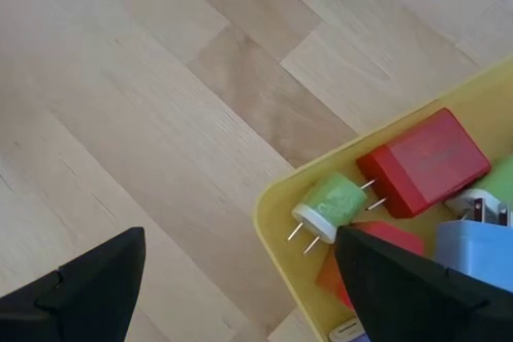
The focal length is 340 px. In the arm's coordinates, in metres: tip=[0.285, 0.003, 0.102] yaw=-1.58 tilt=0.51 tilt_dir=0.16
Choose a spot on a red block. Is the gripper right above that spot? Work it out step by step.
Red block: pixel (422, 166)
Where the gripper would land: (247, 238)
Gap right in the picture ≈ 0.103 m
Gap up in the picture ≈ 0.042 m
Picture right, in the arm's axes = (cos(yaw), sin(yaw)) = (cos(-1.58), sin(-1.58)) = (-0.009, -1.000)
Picture up, in the arm's axes = (-sin(yaw), cos(yaw)) = (1.000, -0.009)
Move = gap right · picture right + gap up · picture up = 0.103 · (-0.009, -1.000) + 0.042 · (1.000, -0.009) = (0.041, -0.103) m
Goal = tip + move = (0.285, 0.003) + (0.041, -0.103) = (0.326, -0.100) m
Distance to move = √(0.041² + (-0.103)²) = 0.111 m
Lined up (within 0.02 m)? 0.111 ≥ 0.02, so no
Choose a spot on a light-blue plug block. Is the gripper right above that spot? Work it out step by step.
Light-blue plug block: pixel (495, 252)
Where the gripper would land: (247, 238)
Gap right in the picture ≈ 0.122 m
Gap up in the picture ≈ -0.006 m
Picture right, in the arm's axes = (cos(yaw), sin(yaw)) = (cos(-1.58), sin(-1.58)) = (-0.009, -1.000)
Picture up, in the arm's axes = (-sin(yaw), cos(yaw)) = (1.000, -0.009)
Move = gap right · picture right + gap up · picture up = 0.122 · (-0.009, -1.000) + (-0.006) · (1.000, -0.009) = (-0.007, -0.122) m
Goal = tip + move = (0.285, 0.003) + (-0.007, -0.122) = (0.278, -0.119) m
Distance to move = √((-0.007)² + (-0.122)²) = 0.122 m
Lined up (within 0.02 m)? 0.122 ≥ 0.02, so no
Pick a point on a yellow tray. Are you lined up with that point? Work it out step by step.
Yellow tray: pixel (495, 103)
Where the gripper would land: (247, 238)
Gap right in the picture ≈ 0.169 m
Gap up in the picture ≈ 0.090 m
Picture right, in the arm's axes = (cos(yaw), sin(yaw)) = (cos(-1.58), sin(-1.58)) = (-0.009, -1.000)
Picture up, in the arm's axes = (-sin(yaw), cos(yaw)) = (1.000, -0.009)
Move = gap right · picture right + gap up · picture up = 0.169 · (-0.009, -1.000) + 0.090 · (1.000, -0.009) = (0.088, -0.170) m
Goal = tip + move = (0.285, 0.003) + (0.088, -0.170) = (0.373, -0.167) m
Distance to move = √(0.088² + (-0.170)²) = 0.191 m
Lined up (within 0.02 m)? 0.191 ≥ 0.02, so no
